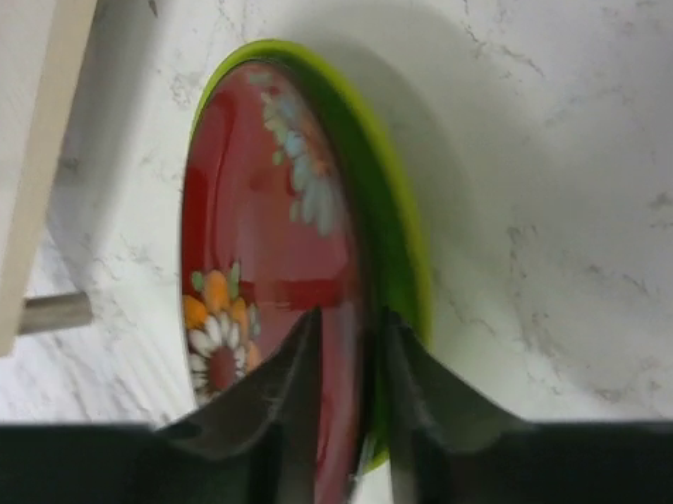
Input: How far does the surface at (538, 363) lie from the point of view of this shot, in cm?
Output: Depth: 15.3 centimetres.
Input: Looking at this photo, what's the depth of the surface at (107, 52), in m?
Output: It's 0.332 metres away.
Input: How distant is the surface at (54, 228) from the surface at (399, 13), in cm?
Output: Looks like 35.4 centimetres.
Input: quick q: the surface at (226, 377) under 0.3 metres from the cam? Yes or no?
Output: Yes
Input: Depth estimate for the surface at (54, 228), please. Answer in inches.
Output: Approximately 17.0 inches.
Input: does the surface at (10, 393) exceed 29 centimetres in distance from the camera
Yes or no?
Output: Yes
